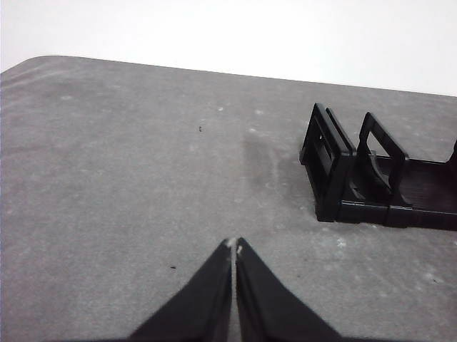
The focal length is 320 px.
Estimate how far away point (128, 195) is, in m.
0.324
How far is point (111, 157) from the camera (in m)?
0.380
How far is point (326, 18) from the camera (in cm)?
65.6
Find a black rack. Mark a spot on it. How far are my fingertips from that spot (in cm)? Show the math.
Where the fingertips would meet: at (236, 248), depth: about 12.3 cm
Black rack: at (395, 190), depth: about 32.4 cm
Forward = object depth - fingertip depth = 32.4 - 12.3 = 20.1 cm
Right of the fingertips: about 16.0 cm
Down from the fingertips: about -1.0 cm
Distance = sqrt(forward^2 + right^2 + down^2) = sqrt(20.1^2 + 16.0^2 + (-1.0)^2) = 25.7 cm
